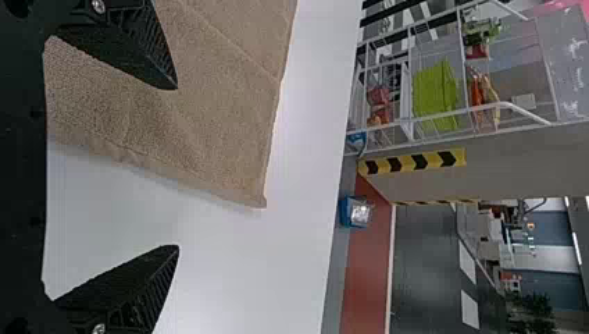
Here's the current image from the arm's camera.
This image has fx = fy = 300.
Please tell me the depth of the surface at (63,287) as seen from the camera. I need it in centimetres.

Approximately 21.5 cm.

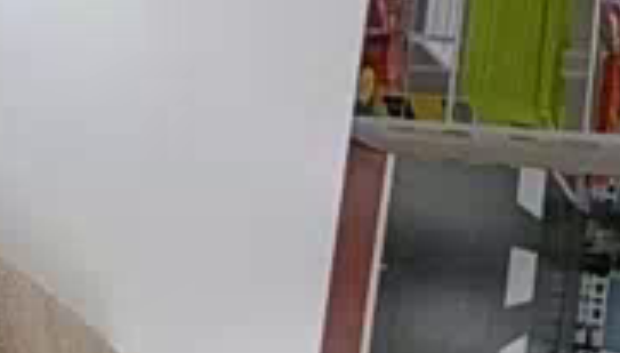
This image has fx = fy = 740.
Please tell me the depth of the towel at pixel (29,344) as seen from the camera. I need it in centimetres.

Approximately 25.0 cm.

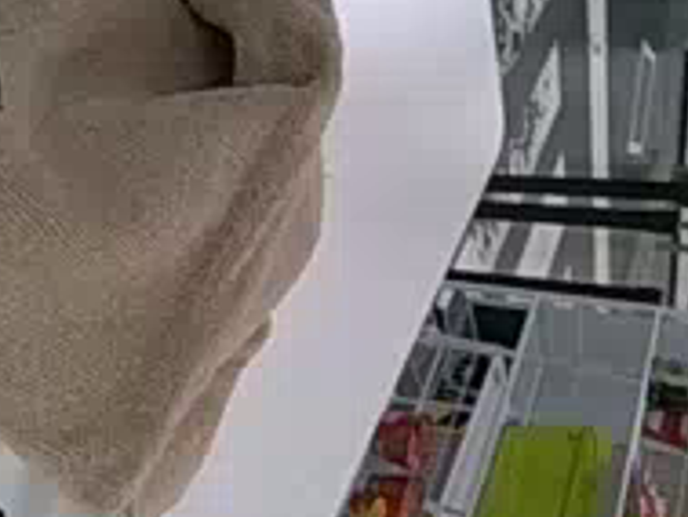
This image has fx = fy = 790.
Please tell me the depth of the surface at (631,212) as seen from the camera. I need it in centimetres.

Approximately 242.6 cm.

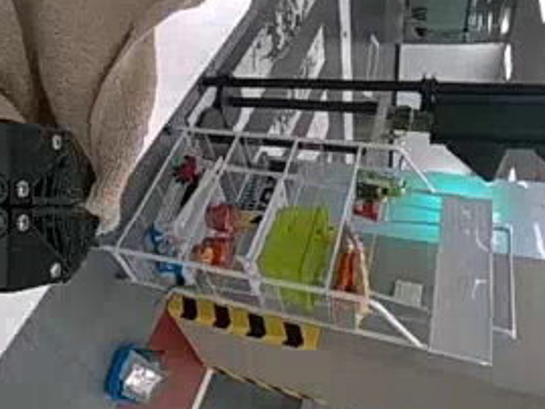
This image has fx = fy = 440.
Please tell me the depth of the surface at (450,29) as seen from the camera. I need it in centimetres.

Approximately 1072.5 cm.

